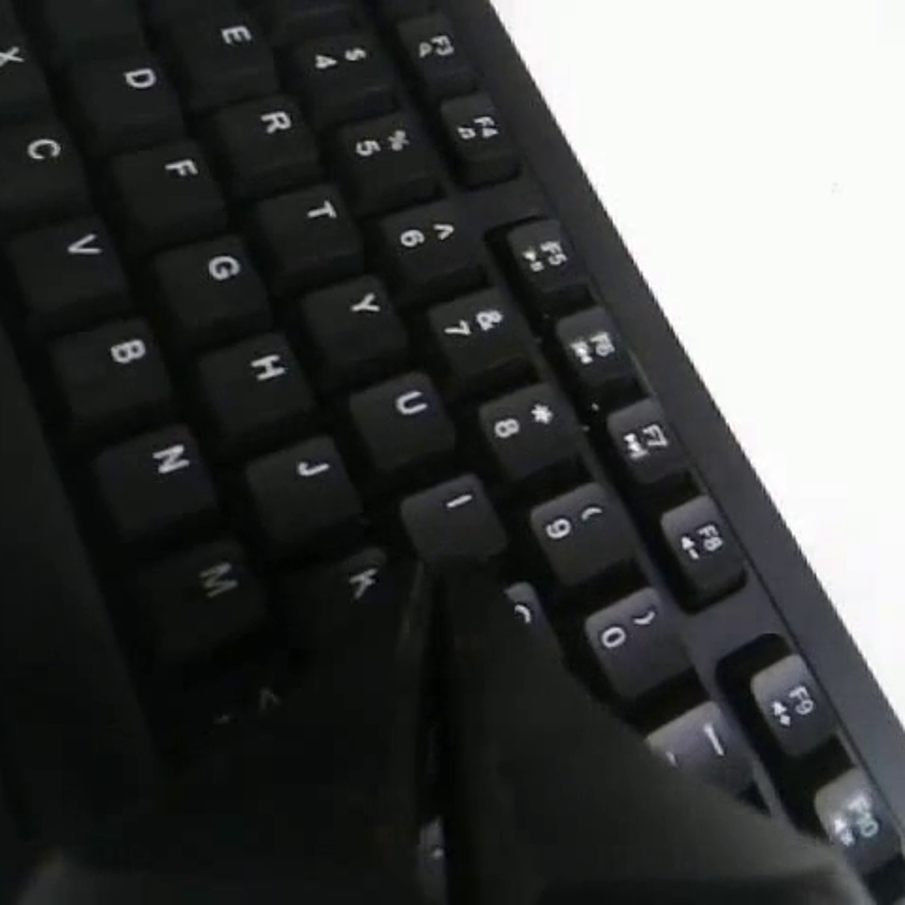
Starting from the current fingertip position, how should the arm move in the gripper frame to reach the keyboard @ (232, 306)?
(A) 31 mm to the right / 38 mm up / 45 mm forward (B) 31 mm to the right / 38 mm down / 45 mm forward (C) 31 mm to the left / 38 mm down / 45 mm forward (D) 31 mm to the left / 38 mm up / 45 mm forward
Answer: (D)
